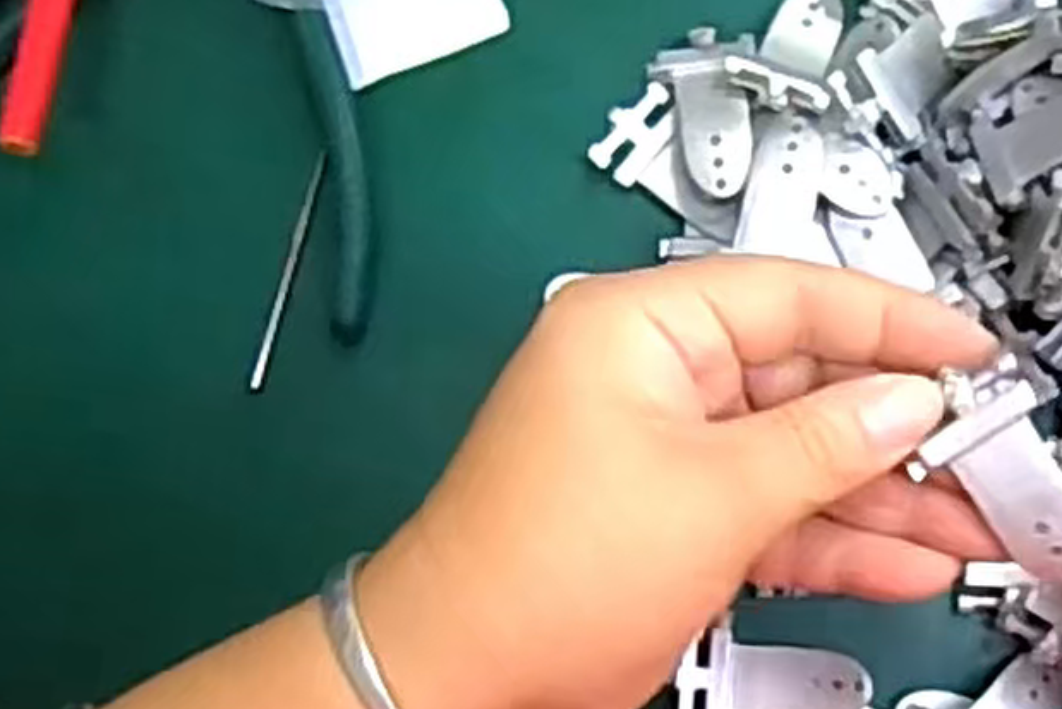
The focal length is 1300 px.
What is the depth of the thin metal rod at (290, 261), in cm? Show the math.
Endpoints: (322, 162), (251, 396)
Real span ≈ 6.0 cm
Span in pixels = √((322 - 251)² + (396 - 162)²) = 245 px
Depth = focal length · real span / span in pixels = 1300 · 6.0 / 245 = 31.8 cm
